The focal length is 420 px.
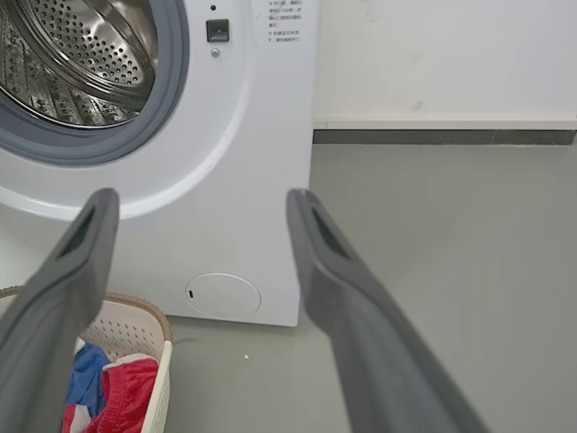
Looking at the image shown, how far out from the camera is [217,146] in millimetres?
488

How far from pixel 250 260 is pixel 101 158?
0.243 m

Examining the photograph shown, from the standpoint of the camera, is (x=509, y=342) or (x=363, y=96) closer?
(x=509, y=342)

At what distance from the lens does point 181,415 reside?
1.967 ft

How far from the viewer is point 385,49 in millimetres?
1000

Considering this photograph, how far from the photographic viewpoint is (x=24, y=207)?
1.757 feet

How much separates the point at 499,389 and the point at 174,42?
0.633 meters

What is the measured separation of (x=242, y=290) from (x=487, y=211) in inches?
23.08

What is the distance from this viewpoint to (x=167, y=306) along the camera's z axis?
66.4cm

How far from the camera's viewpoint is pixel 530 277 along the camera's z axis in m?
0.837

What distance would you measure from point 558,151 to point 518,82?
0.685 ft

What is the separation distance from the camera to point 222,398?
624mm

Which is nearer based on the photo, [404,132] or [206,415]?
[206,415]

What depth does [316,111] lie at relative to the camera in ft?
3.595

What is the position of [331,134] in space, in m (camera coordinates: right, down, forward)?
(0.106, -0.212, 1.127)

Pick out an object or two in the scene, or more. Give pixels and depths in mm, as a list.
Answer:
- white washing machine (249, 130): 457 mm
- white laundry basket (138, 320): 566 mm

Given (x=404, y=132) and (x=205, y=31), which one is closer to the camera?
(x=205, y=31)

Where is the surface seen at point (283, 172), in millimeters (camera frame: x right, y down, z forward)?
(-7, -51, 494)
